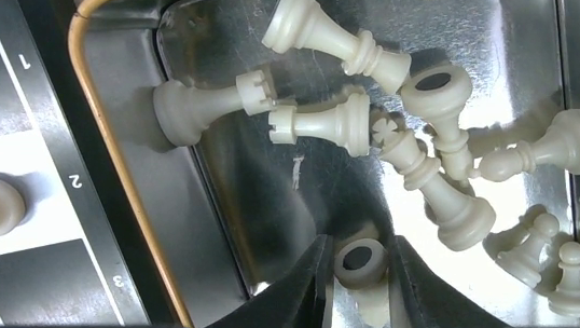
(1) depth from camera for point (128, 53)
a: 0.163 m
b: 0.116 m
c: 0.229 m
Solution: b
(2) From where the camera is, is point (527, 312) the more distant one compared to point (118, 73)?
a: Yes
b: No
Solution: a
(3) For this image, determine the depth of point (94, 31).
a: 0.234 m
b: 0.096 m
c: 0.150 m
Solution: b
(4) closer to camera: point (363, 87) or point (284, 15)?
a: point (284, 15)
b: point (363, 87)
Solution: a
